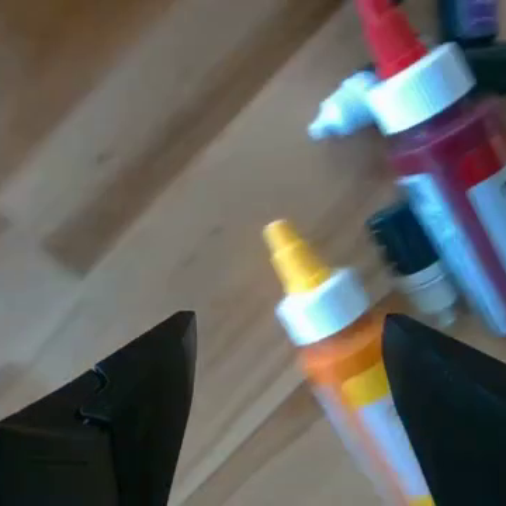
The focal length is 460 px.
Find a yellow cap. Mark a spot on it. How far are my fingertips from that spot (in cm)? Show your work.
Where the fingertips would meet: pixel (296, 335), depth ≈ 11.0 cm
Yellow cap: pixel (302, 271), depth ≈ 15.0 cm
Ahead = object depth − fingertip depth = 15.0 − 11.0 = 4.0 cm
Right of the fingertips ≈ 0.6 cm
Down from the fingertips ≈ -1.4 cm
Straight-line distance = √(ahead² + right² + down²) = √(4.0² + 0.6² + (-1.4)²) = 4.3 cm
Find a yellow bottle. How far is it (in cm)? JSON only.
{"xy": [331, 322], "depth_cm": 14.5}
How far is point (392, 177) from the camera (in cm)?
17.3
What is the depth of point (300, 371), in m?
0.177
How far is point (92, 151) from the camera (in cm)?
16.7
